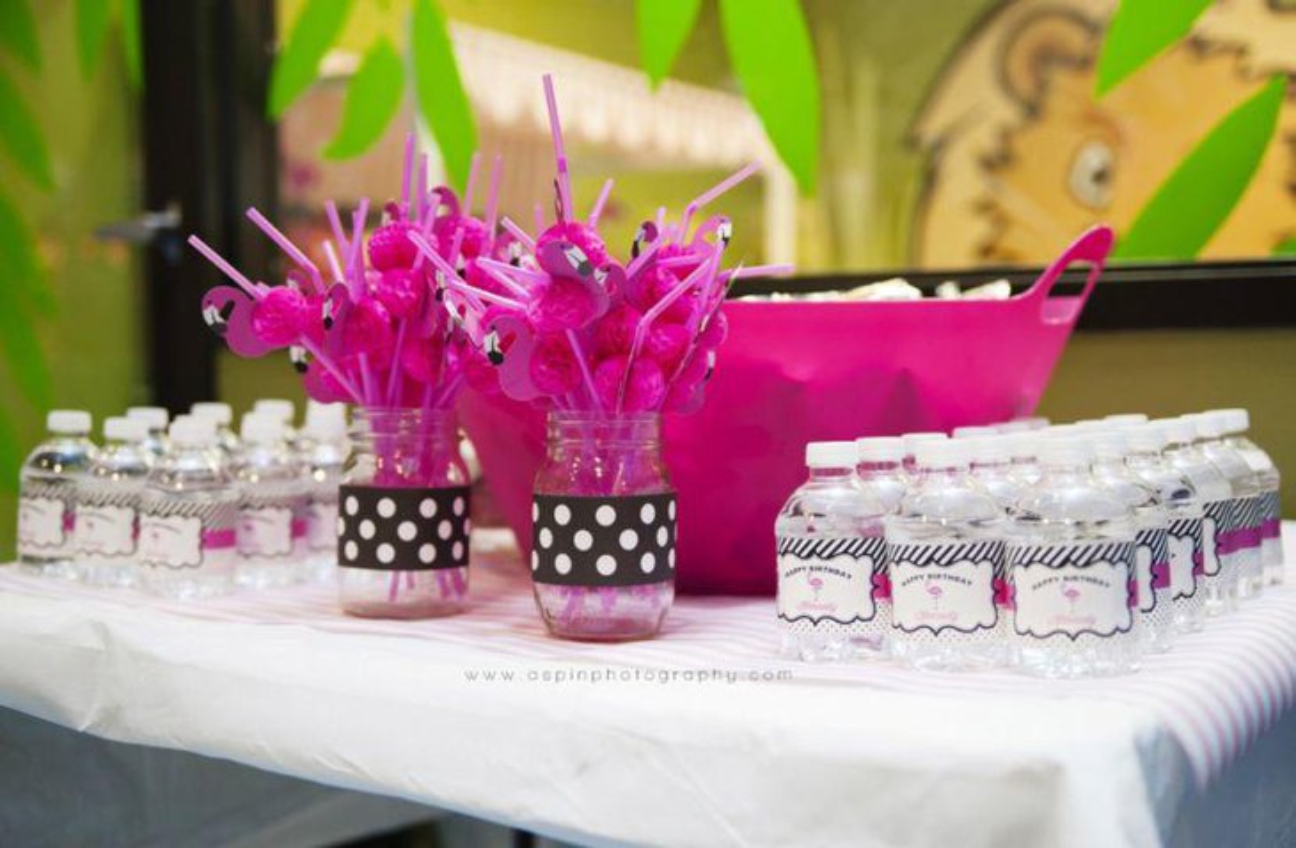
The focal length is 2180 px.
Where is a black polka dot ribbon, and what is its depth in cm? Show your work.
Position in the image: (602, 540)
Edges: (531, 541), (675, 538)
Apparent span = sqrt((675 - 531)^2 + (541 - 538)^2) = 144 px
Real span: about 8.3 cm
Distance = focal length * real span / apparent span = 2180 * 8.3 / 144 = 125.7 cm
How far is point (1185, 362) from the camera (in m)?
1.91
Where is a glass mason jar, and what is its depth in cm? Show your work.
Position in the image: (604, 527)
Edges: (602, 416), (604, 641)
Apparent span = sqrt((604 - 602)^2 + (641 - 416)^2) = 225 px
Real span: about 13.2 cm
Distance = focal length * real span / apparent span = 2180 * 13.2 / 225 = 127.9 cm
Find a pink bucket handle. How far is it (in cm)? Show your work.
Position in the image: (1073, 254)
Edges: (1041, 318), (1108, 227)
Apparent span = sqrt((1108 - 1041)^2 + (318 - 227)^2) = 113 px
Real span: about 7.8 cm
Distance = focal length * real span / apparent span = 2180 * 7.8 / 113 = 150.5 cm
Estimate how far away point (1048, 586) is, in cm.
113.5
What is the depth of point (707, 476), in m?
1.44
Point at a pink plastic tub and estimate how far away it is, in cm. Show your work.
Position in the image: (812, 403)
Edges: (508, 515), (1099, 270)
Apparent span = sqrt((1099 - 508)^2 + (515 - 270)^2) = 640 px
Real span: about 42.0 cm
Distance = focal length * real span / apparent span = 2180 * 42.0 / 640 = 143.1 cm
